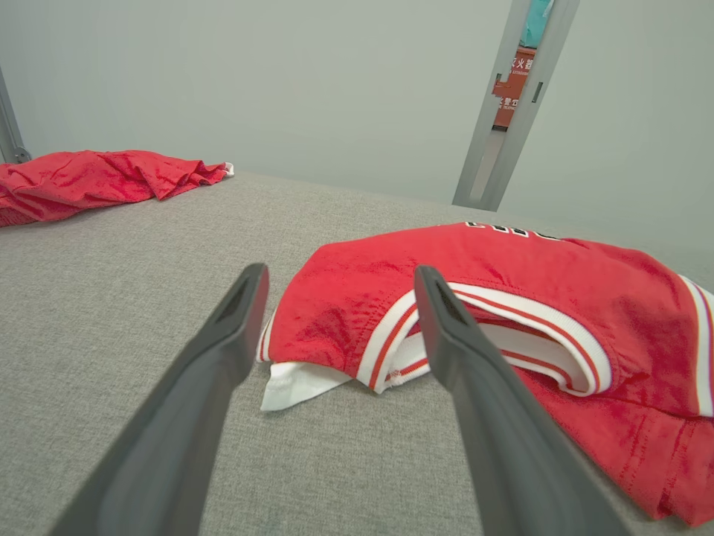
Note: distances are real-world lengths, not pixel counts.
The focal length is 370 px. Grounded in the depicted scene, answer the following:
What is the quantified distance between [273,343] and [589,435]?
18.3 centimetres

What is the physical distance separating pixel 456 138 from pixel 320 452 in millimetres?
665

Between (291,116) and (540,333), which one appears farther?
(291,116)

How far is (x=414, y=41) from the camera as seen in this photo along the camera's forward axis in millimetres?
621

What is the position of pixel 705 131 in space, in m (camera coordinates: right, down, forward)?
(0.644, -0.253, 0.677)

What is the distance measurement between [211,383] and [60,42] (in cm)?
90.9

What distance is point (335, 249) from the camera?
0.231 meters

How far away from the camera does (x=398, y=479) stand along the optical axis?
185 mm

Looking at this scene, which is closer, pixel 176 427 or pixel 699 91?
pixel 176 427

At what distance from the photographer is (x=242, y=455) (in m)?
0.181

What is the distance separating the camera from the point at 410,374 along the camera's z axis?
21.8 cm

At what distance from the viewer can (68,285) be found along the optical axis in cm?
24.8

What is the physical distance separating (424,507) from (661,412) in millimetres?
148

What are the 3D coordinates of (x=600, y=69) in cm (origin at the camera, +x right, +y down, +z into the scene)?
(42.1, -34.3, 63.0)

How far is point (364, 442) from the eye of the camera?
0.641 ft

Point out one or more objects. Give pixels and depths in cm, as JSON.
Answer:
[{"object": "jersey", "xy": [523, 297], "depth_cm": 23.1}]

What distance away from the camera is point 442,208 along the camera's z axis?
1.501 feet

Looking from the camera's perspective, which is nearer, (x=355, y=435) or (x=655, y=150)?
(x=355, y=435)
